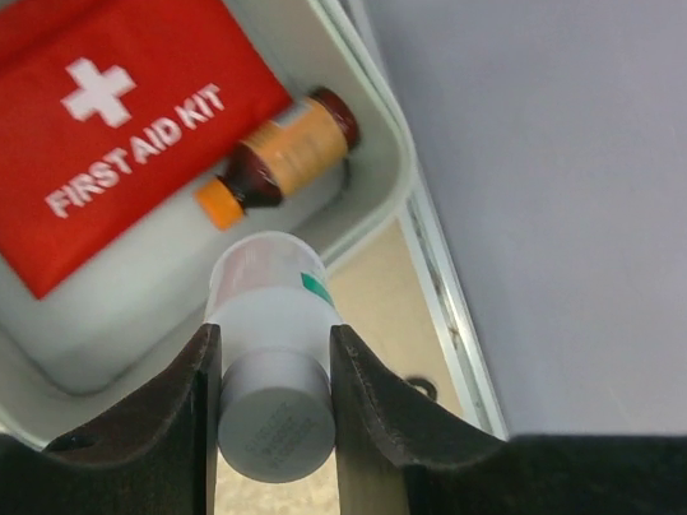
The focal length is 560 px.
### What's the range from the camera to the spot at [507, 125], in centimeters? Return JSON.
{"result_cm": 34.4}

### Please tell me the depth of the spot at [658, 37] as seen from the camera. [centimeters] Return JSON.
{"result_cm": 24.1}

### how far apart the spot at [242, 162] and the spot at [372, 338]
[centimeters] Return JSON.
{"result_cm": 16.1}

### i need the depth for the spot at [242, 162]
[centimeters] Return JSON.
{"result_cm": 31.0}

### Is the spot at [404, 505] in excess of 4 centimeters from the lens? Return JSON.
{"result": true}

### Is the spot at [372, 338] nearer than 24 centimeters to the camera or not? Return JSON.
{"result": false}

